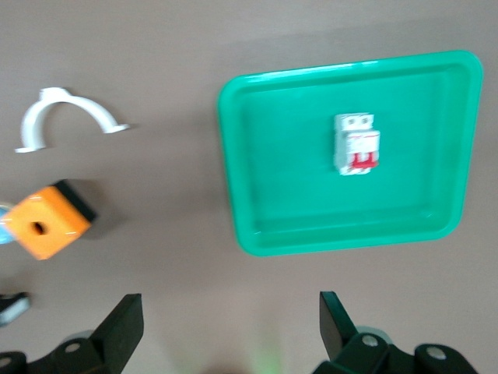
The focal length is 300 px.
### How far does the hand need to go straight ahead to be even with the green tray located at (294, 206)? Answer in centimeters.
Approx. 30.0 centimeters.

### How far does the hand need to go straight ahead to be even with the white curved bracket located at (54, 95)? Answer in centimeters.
Approx. 24.9 centimeters.

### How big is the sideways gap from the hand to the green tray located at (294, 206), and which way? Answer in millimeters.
81 millimeters right, more or less.

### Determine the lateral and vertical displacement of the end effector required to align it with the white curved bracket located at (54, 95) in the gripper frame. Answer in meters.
Go 0.244 meters left and 0.154 meters up.

